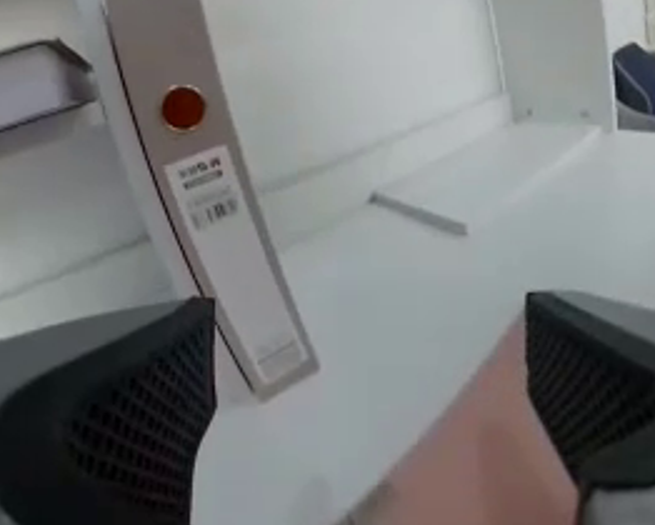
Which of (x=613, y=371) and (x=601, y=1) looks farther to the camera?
(x=601, y=1)

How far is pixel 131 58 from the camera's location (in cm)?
18.9

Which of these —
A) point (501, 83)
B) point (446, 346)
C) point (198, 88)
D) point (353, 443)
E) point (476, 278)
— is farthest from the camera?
point (501, 83)

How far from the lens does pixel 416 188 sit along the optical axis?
56.6cm

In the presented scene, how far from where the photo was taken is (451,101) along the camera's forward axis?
0.634 meters

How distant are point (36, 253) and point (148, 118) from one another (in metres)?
0.347

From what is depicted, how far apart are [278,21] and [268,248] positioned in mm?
356

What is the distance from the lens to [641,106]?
2.892 ft

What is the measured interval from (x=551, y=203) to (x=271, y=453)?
1.354 ft

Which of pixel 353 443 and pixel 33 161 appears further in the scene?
pixel 33 161

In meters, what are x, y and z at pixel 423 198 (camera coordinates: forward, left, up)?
(0.534, -0.138, 0.088)

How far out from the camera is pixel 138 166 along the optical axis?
8.84 inches

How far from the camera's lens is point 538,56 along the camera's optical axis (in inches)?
22.68

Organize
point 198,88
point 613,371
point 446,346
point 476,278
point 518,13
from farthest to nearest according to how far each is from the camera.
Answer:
point 518,13 → point 476,278 → point 446,346 → point 198,88 → point 613,371

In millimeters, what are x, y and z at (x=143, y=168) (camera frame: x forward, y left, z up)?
(225, 116, 52)

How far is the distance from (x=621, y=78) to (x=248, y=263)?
4.333 feet

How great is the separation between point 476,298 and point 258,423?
21.6 centimetres

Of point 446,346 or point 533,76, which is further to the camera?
point 533,76

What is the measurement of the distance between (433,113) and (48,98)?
604 mm

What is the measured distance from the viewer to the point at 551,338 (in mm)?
70

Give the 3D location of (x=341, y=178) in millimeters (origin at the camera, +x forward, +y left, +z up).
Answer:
(566, -20, 124)

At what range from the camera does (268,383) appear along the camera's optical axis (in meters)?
0.325

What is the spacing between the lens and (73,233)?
44.5cm
